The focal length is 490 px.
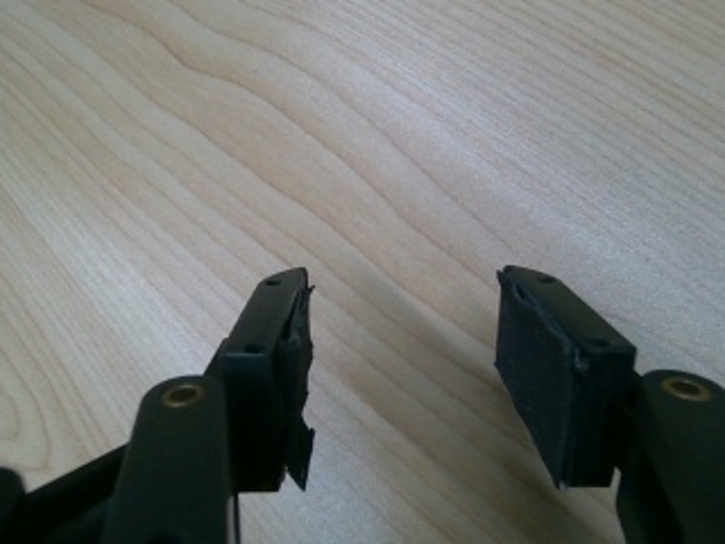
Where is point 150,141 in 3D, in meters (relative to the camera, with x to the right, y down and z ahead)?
(-0.066, -0.040, 0.152)

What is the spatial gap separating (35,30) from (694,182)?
0.215 meters

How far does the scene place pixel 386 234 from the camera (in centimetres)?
13.0

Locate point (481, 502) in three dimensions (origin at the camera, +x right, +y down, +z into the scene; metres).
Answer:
(0.027, 0.052, 0.110)

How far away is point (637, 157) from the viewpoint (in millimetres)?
121

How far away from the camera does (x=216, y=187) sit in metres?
0.143

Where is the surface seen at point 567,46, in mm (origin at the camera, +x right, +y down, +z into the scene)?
(55, -61, 132)

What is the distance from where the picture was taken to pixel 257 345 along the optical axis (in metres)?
0.073

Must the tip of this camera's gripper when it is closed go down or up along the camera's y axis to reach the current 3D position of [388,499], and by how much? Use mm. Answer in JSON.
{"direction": "down", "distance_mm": 46}

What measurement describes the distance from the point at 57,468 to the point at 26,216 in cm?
7.8

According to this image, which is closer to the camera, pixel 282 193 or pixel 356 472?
pixel 356 472

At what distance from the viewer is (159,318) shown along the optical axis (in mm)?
137

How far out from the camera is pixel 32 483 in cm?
13.2

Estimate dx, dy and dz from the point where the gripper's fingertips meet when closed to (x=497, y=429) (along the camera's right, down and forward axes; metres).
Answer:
(0.022, 0.030, 0.001)

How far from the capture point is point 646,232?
0.117 m

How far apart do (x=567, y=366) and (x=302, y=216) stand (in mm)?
86

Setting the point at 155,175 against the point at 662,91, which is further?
the point at 155,175

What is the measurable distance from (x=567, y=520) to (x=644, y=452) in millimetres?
57

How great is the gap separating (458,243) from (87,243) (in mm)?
109

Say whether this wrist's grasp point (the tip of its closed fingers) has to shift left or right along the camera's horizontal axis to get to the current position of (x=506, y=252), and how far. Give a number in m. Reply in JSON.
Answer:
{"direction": "right", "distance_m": 0.027}

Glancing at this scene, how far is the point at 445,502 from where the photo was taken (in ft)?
0.366

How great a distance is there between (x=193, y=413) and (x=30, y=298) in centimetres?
11.3

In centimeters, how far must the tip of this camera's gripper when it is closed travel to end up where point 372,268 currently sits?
1.9

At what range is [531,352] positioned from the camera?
0.079m

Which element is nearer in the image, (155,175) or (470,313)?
(470,313)
